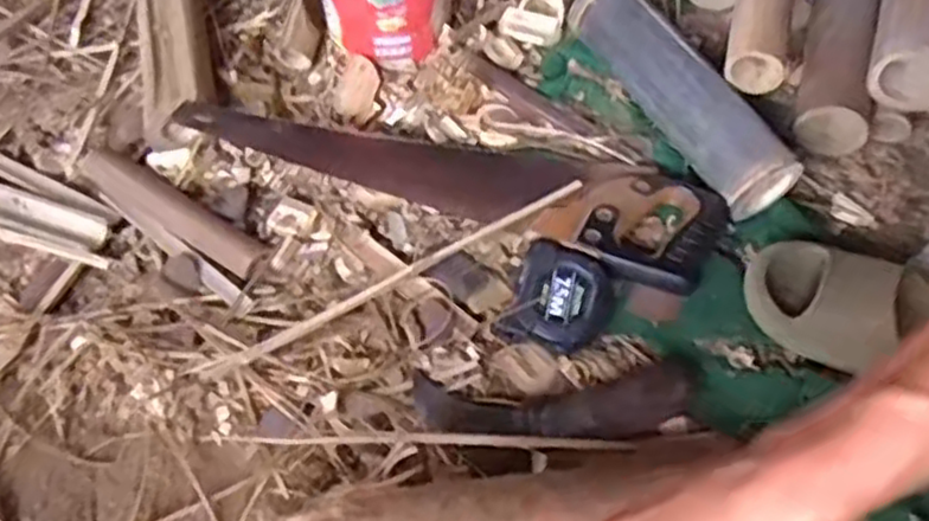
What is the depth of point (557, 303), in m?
0.679
